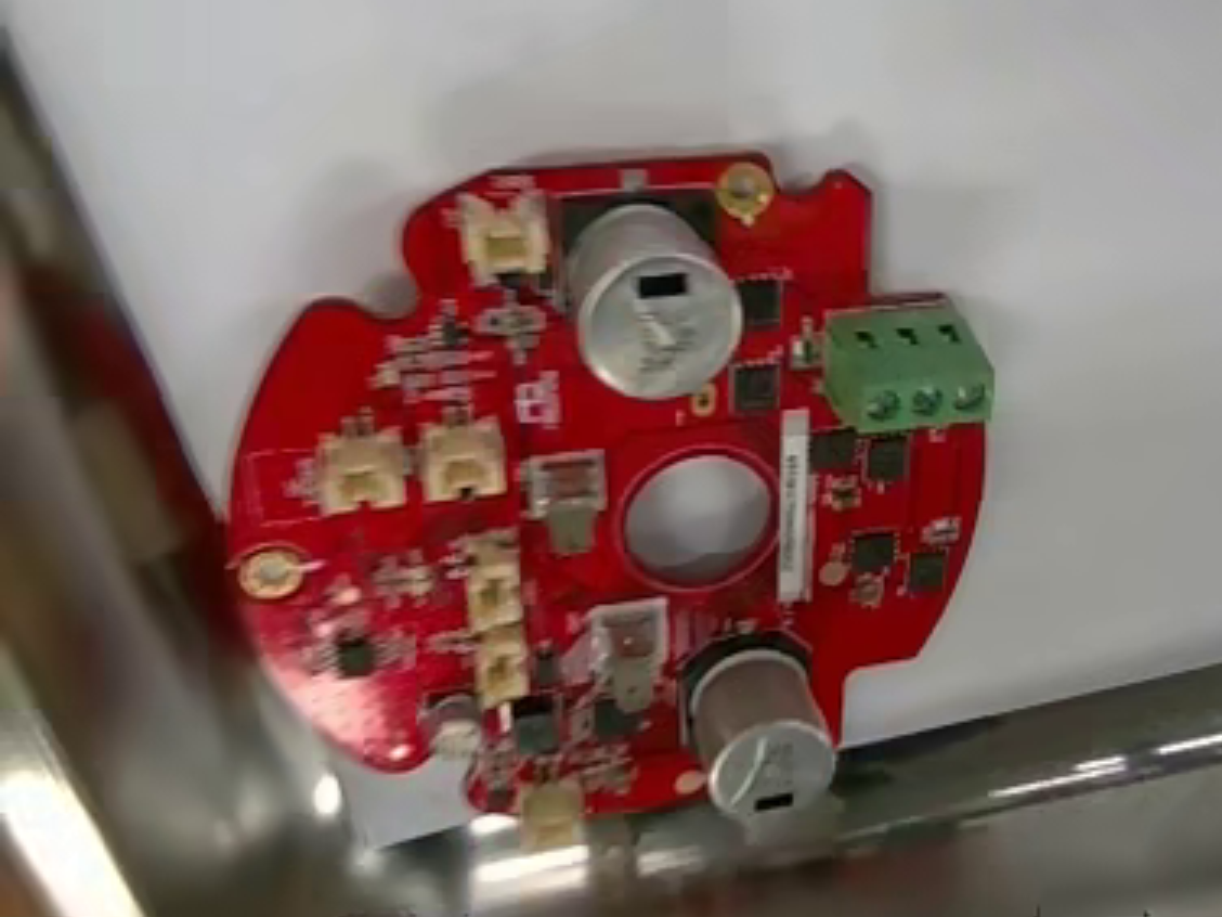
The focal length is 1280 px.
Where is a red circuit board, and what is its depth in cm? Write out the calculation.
Pixel: (619, 482)
Endpoints: (246, 418), (970, 544)
Span in the image = √((970 − 246)² + (544 − 418)²) = 735 px
Physical span ≈ 9.0 cm
Depth = focal length × physical span / span in the image = 1280 × 9.0 / 735 = 15.7 cm
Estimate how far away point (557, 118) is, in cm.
13.9
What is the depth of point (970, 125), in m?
0.144
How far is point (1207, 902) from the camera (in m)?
0.170
